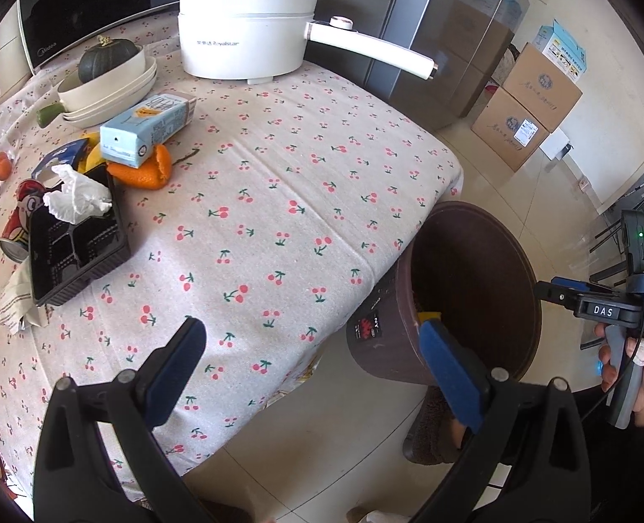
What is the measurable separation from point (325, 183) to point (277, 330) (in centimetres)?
14.5

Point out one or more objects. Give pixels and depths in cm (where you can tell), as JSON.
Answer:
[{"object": "carton", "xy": [145, 128], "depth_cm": 15.7}, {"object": "desk", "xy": [281, 186], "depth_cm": 22.7}, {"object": "black tray", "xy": [78, 253]}]

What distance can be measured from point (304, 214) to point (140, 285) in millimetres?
152

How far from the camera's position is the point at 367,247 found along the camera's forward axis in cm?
21.5

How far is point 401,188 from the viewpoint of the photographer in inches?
10.23

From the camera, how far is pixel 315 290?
189 millimetres

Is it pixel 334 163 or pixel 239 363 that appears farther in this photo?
pixel 334 163

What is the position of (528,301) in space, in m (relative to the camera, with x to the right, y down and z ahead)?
(0.319, 0.067, 0.300)

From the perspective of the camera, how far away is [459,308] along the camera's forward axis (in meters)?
0.456

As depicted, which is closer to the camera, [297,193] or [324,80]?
[297,193]

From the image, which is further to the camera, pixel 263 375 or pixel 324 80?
pixel 324 80

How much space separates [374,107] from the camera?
338mm

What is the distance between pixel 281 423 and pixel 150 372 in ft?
1.417

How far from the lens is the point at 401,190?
0.258 meters

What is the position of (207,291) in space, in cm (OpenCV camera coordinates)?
(-8.2, 2.2, 17.3)

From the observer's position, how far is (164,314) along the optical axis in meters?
0.165

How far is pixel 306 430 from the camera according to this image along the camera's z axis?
410 mm

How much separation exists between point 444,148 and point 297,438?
0.555 meters
